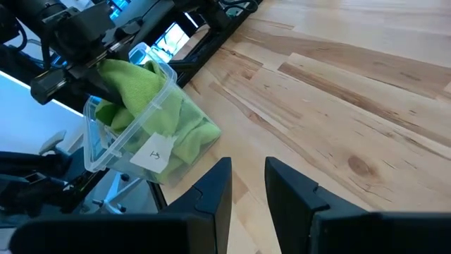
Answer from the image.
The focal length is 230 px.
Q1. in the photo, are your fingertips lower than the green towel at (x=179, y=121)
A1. yes

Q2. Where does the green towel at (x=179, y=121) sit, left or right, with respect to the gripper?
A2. left

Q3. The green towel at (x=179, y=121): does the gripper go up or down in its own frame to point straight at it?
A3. down

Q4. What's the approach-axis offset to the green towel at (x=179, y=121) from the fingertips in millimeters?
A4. 245

